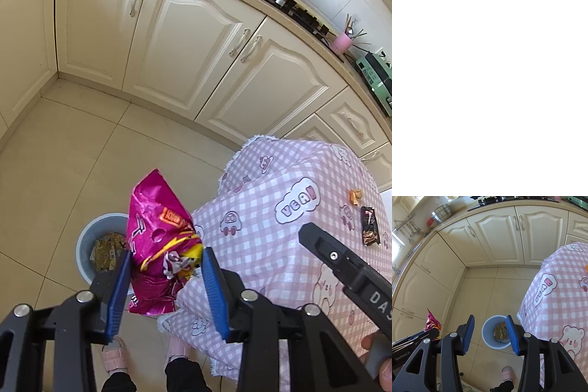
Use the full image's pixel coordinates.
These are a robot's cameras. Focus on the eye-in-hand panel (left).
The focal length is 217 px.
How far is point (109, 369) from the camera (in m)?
0.65
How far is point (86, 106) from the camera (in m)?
1.00
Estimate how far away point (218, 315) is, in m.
0.08
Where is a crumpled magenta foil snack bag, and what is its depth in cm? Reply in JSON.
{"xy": [160, 243], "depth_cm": 11.1}
